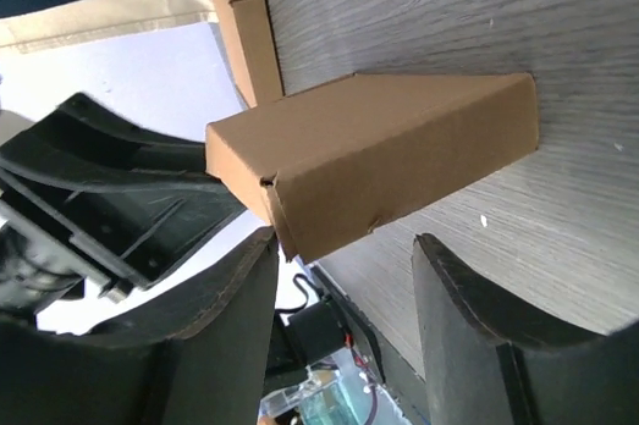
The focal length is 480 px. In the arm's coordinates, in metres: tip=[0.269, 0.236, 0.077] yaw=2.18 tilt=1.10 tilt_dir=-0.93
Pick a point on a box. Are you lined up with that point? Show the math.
Box: pixel (343, 156)
Spot straight below the gripper: (509, 167)
Error right in the picture ≈ -0.004 m
Error up in the picture ≈ 0.033 m
Picture right, in the arm's axes = (cos(yaw), sin(yaw)) = (cos(2.18), sin(2.18)) = (-0.572, 0.820)
Picture up, in the arm's axes = (-sin(yaw), cos(yaw)) = (-0.820, -0.572)
Move = error right × picture right + error up × picture up = -0.004 × (-0.572, 0.820) + 0.033 × (-0.820, -0.572) = (-0.025, -0.022) m
Goal = tip + move = (0.269, 0.236) + (-0.025, -0.022) = (0.244, 0.214) m
Length of the move = √((-0.025)² + (-0.022)²) = 0.033 m
Lined up (within 0.02 m)? 0.033 ≥ 0.02, so no
